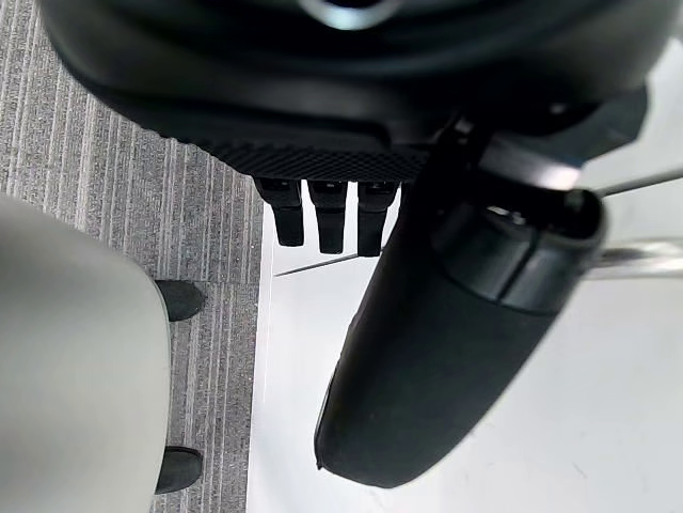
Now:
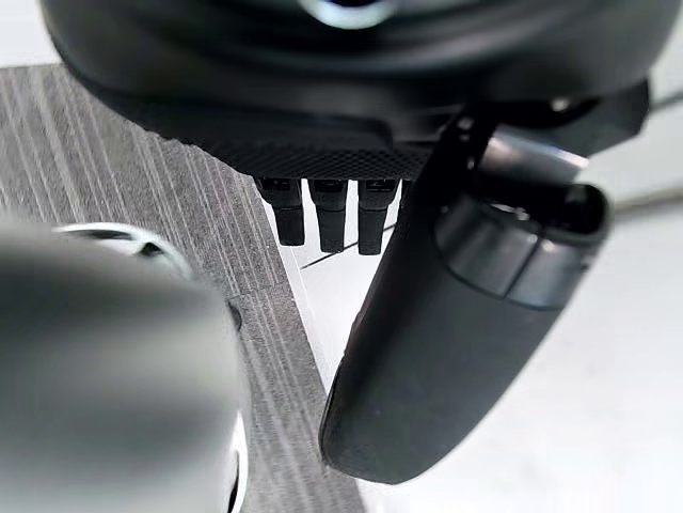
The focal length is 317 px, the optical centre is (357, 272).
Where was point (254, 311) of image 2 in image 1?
[213, 301]
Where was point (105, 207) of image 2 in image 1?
[114, 155]
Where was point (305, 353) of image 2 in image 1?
[247, 361]
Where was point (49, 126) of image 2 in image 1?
hidden
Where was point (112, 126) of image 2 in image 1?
hidden
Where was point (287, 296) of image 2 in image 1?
[252, 299]
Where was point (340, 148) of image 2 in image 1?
on the gripper
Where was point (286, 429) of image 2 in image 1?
[197, 432]
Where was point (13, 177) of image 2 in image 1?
[42, 97]
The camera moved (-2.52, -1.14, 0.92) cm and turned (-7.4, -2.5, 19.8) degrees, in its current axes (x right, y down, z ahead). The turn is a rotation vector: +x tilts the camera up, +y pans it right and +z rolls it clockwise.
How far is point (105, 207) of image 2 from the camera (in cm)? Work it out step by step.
Match in image 1: (114, 155)
Lens distortion: small
Without the rotation = (114, 155) rotated by (7.4, 2.5, -19.8) degrees = (94, 202)
Disparity in x = 94 − 105 = -11 px
Pixels from centre = 94 − 357 = -263 px
Depth = (focal length × move right − pixels from centre × move ahead) ÷ disparity = (317 × (-2.52) − (-263) × 0.92) ÷ (-11) = (-798.84 − (-241.96)) ÷ (-11) = -556.88 ÷ (-11) = 50.6 cm
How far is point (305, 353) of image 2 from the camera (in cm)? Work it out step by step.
Match in image 1: (247, 361)
Lens distortion: small
Without the rotation = (247, 361) rotated by (7.4, 2.5, -19.8) degrees = (293, 346)
Disparity in x = 293 − 305 = -12 px
Pixels from centre = 293 − 357 = -64 px
Depth = (focal length × move right − pixels from centre × move ahead) ÷ disparity = (317 × (-2.52) − (-64) × 0.92) ÷ (-12) = (-798.84 − (-58.88)) ÷ (-12) = -739.96 ÷ (-12) = 61.7 cm
